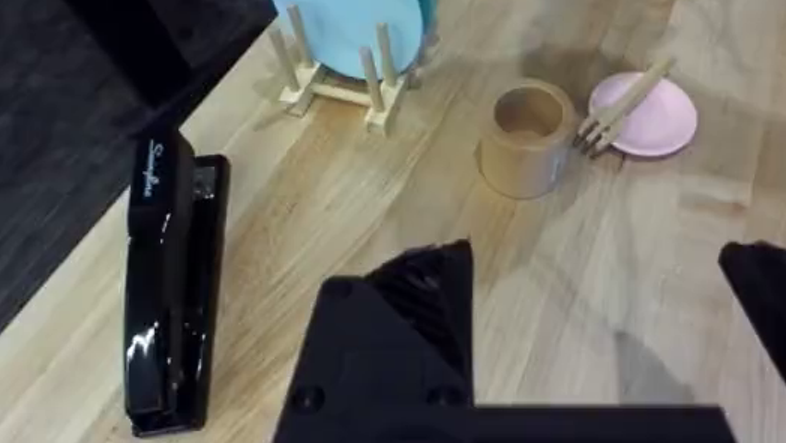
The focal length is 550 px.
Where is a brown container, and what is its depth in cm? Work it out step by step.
Location: (524, 149)
Edge pixels: (508, 196), (545, 83)
Size in the image = sqrt((545 - 508)^2 + (196 - 83)^2) = 119 px
Real size ≈ 7.9 cm
Depth = focal length * real size / size in the image = 550 * 7.9 / 119 = 36.5 cm
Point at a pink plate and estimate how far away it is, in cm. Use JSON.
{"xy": [663, 119], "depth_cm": 40.9}
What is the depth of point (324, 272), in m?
0.351
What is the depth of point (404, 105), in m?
0.423
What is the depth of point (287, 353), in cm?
32.5
